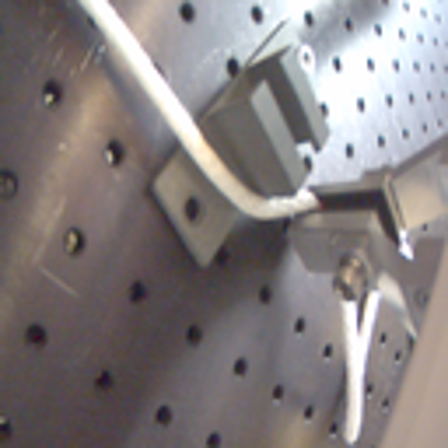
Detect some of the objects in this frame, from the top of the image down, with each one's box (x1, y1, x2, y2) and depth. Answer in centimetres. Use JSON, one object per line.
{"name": "white cable", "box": [77, 0, 318, 220], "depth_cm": 12.9}
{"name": "gray metal bracket", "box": [154, 21, 329, 266], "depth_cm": 11.2}

